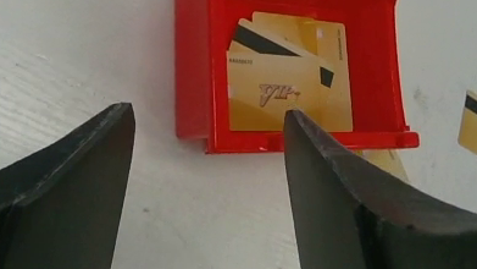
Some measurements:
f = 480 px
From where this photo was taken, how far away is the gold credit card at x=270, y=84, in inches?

approx. 13.2 inches

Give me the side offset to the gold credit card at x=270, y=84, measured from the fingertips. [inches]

right by 1.4 inches

